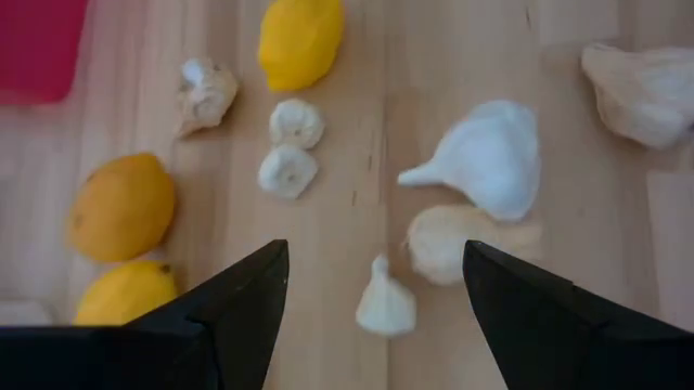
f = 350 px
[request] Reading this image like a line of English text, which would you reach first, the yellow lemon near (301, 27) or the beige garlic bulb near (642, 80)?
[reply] the yellow lemon
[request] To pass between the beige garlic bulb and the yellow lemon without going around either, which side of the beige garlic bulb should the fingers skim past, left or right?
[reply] left
